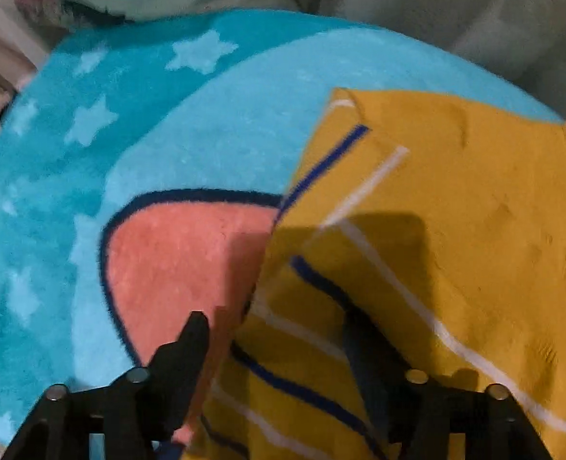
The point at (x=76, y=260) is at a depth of 159 mm.
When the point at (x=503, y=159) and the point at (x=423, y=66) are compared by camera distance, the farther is the point at (x=423, y=66).
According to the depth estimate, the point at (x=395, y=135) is 123 mm from the camera.
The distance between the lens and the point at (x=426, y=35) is 189 mm.
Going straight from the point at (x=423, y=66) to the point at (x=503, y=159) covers 73 mm.
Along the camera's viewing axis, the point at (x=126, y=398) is 62 mm out.
